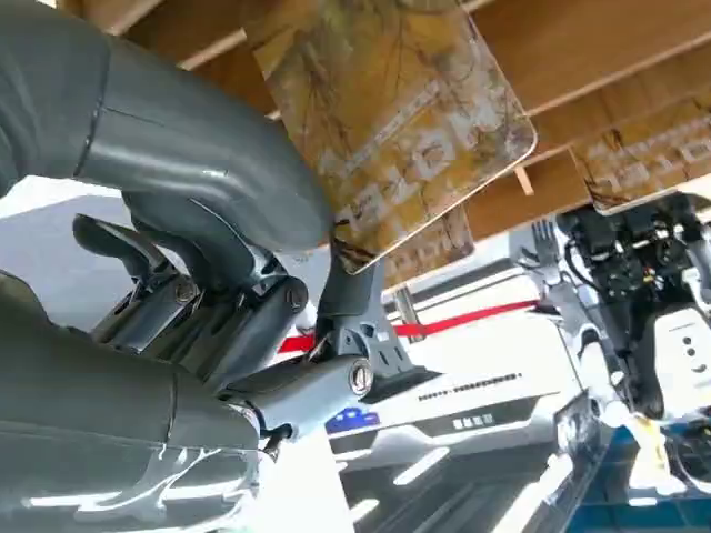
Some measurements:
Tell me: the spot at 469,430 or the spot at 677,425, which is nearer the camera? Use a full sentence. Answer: Checking the spot at 469,430 against the spot at 677,425, the one with less depth is the spot at 677,425.
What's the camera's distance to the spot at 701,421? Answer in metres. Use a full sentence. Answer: The camera's distance to the spot at 701,421 comes out to 1.88 m.
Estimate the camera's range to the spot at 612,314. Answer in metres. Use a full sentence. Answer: The spot at 612,314 appears at a camera distance of 1.94 m.
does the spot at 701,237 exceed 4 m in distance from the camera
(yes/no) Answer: no
